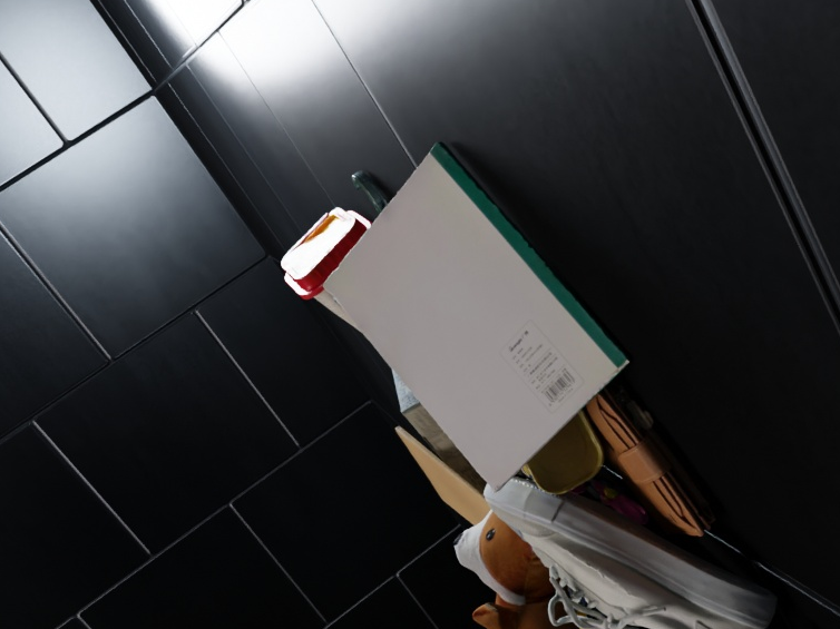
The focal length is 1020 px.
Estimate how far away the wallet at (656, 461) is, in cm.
76.4
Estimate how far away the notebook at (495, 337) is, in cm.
73.1
